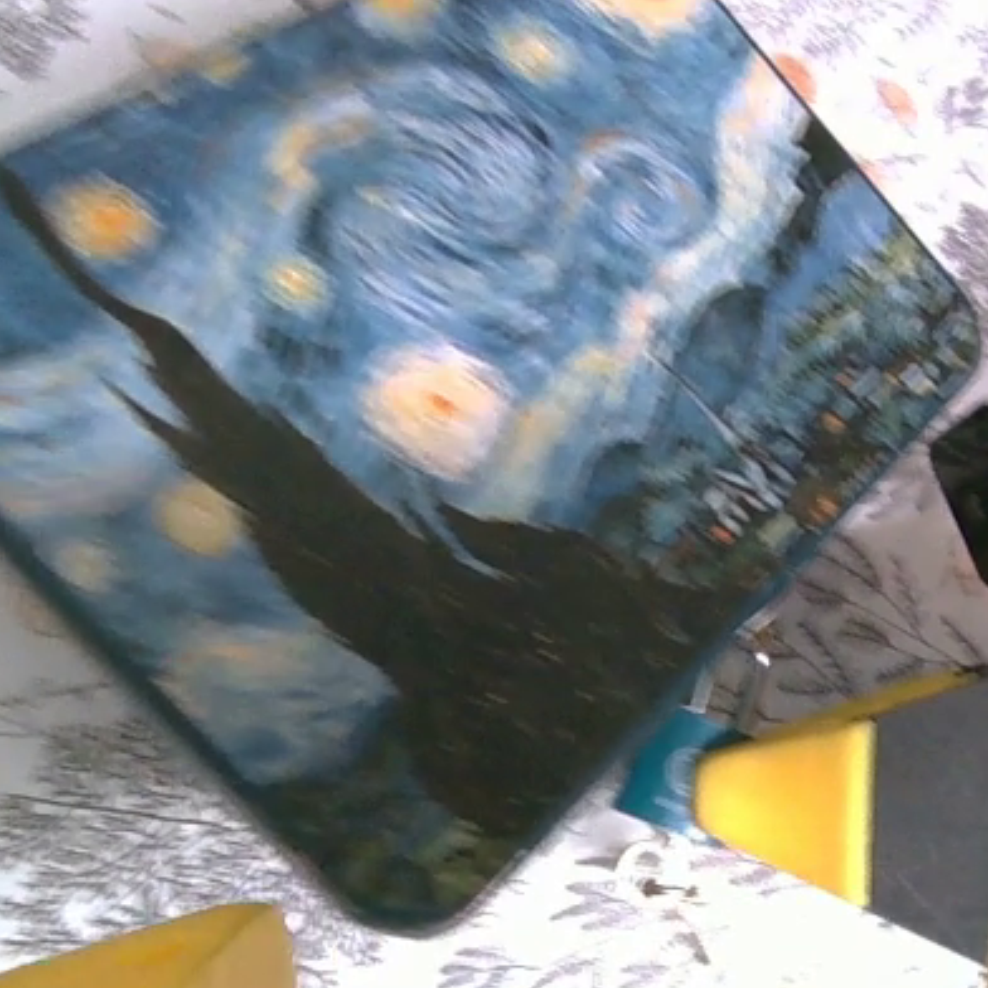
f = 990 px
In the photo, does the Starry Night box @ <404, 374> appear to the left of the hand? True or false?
true

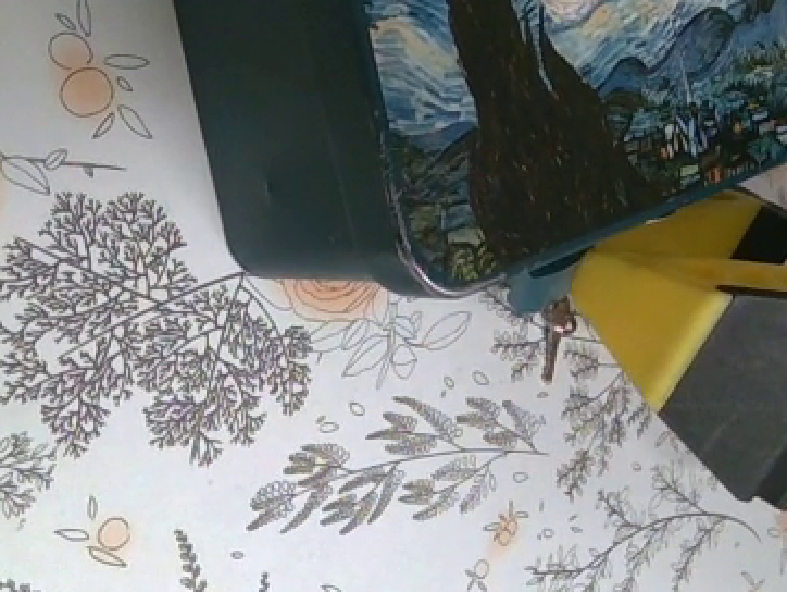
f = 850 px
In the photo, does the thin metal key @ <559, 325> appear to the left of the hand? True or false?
false

